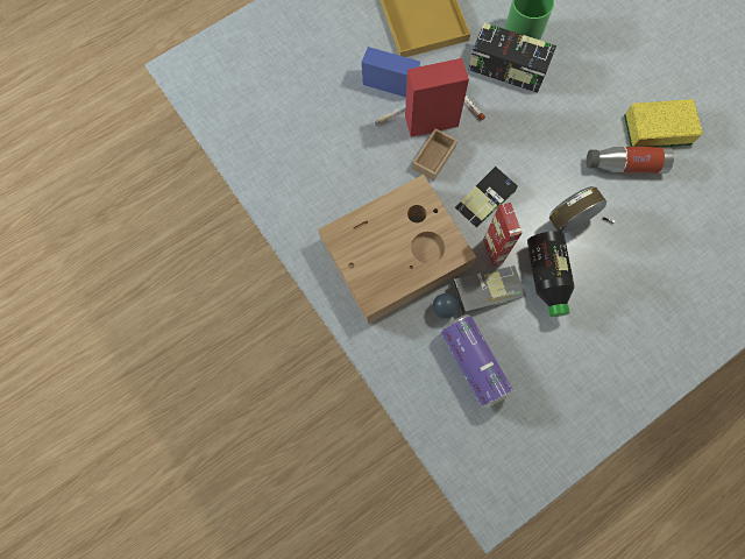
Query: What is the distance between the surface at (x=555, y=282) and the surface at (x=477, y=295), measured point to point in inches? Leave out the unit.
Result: 4.6
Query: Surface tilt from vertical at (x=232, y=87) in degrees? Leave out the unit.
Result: 90
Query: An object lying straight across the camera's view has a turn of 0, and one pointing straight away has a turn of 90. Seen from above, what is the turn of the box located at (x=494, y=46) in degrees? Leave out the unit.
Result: 23
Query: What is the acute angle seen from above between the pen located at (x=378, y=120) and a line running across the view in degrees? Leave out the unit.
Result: 30
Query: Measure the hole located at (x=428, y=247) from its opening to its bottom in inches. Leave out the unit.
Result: 0.5
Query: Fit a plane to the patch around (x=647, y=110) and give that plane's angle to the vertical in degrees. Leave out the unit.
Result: 90
